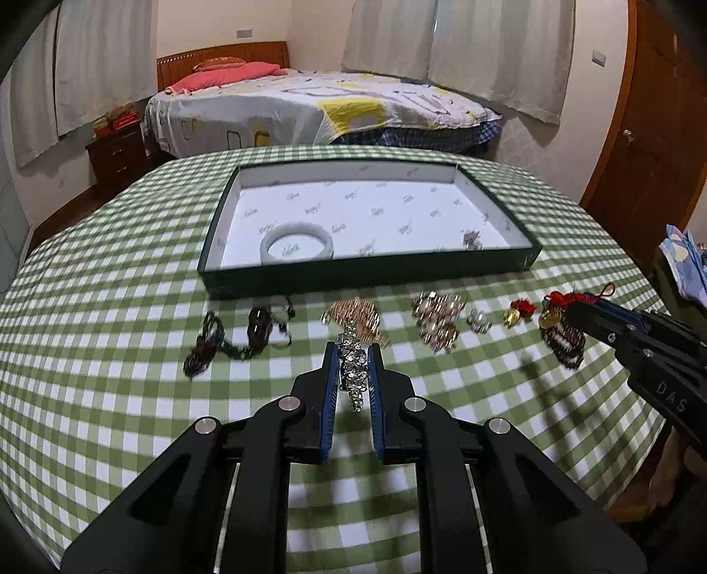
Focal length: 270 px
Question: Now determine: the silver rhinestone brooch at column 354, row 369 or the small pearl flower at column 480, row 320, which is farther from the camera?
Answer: The small pearl flower.

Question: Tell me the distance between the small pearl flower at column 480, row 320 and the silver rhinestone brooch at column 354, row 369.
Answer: 13.2cm.

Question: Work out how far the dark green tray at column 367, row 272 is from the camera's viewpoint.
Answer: 21.6cm.

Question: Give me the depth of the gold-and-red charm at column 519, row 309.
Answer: 21.6cm.

